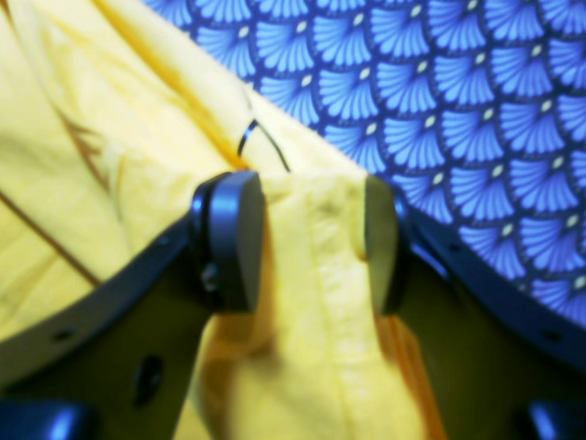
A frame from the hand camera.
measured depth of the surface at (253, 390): 12.8 centimetres
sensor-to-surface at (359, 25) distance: 16.2 centimetres
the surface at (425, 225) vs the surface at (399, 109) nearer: The surface at (425, 225)
